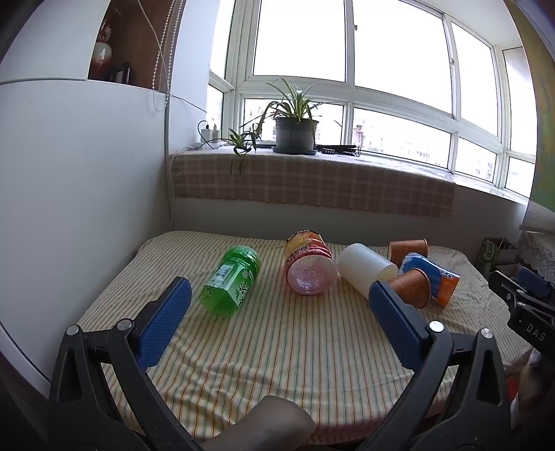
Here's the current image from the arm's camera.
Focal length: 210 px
open gripper how much for the green bottle?
Width-wise, the green bottle comes in at 5.4 cm.
What's the z-distance of the green bottle from the camera?
The depth of the green bottle is 26.2 cm.
